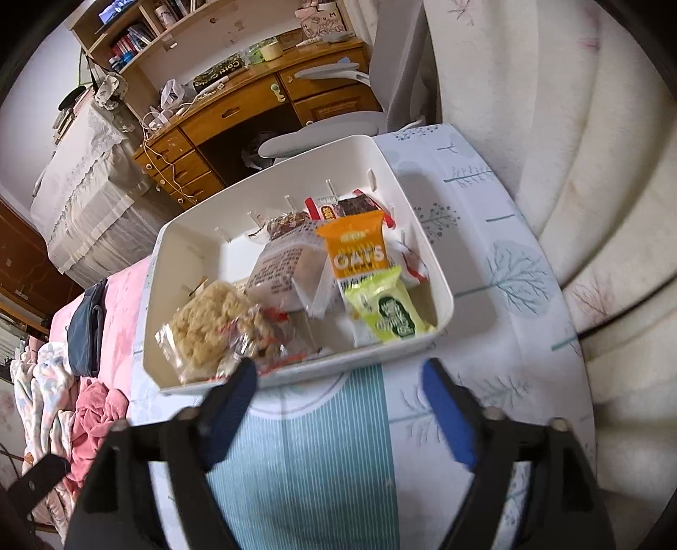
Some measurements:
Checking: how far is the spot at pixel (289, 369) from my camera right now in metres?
About 0.178m

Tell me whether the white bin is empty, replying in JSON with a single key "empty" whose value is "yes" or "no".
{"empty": "no"}

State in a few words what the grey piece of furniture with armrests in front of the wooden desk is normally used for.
Sitting at a desk

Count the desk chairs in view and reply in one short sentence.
There is one desk chair in view.

